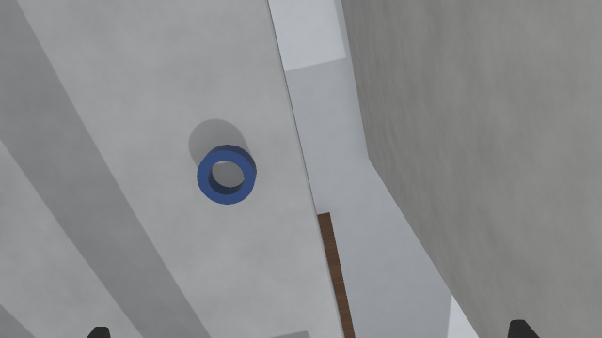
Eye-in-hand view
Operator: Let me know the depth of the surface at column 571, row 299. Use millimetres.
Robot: ~275 mm
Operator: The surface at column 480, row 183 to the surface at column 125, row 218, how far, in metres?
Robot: ~0.351 m
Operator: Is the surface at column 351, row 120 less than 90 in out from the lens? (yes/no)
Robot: yes
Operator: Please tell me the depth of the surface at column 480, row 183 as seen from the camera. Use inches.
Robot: ~15.4 in
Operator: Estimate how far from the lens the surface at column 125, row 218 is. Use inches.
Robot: ~14.8 in
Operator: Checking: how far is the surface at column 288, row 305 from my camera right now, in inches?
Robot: ~16.2 in
